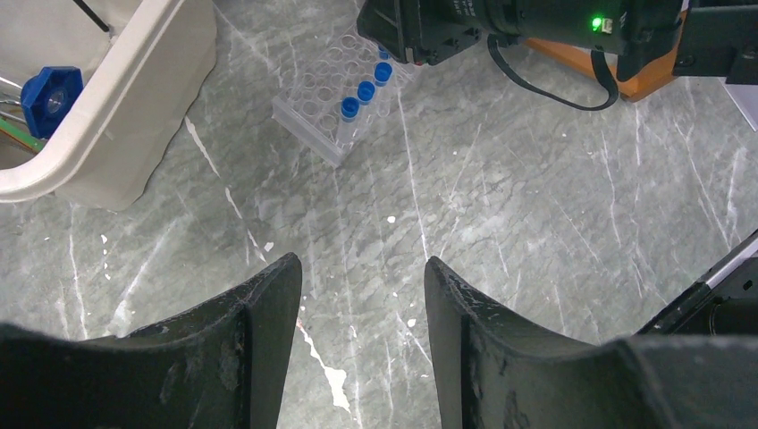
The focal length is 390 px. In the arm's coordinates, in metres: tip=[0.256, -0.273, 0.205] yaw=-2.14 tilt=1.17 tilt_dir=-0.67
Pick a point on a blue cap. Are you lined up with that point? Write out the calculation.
Blue cap: pixel (366, 88)
Where the gripper would land if it went straight down: (320, 295)
Error right in the picture ≈ 0.020 m
Error up in the picture ≈ 0.146 m
Picture right, in the arm's axes = (cos(yaw), sin(yaw)) = (cos(-2.14), sin(-2.14)) = (-0.539, -0.842)
Picture up, in the arm's axes = (-sin(yaw), cos(yaw)) = (0.842, -0.539)
Move = error right × picture right + error up × picture up = 0.020 × (-0.539, -0.842) + 0.146 × (0.842, -0.539) = (0.112, -0.096) m
New position = tip + move = (0.256, -0.273) + (0.112, -0.096) = (0.368, -0.369) m
Distance to move = √(0.112² + (-0.096)²) = 0.148 m
Lined up (within 0.02 m)? 0.148 ≥ 0.02, so no
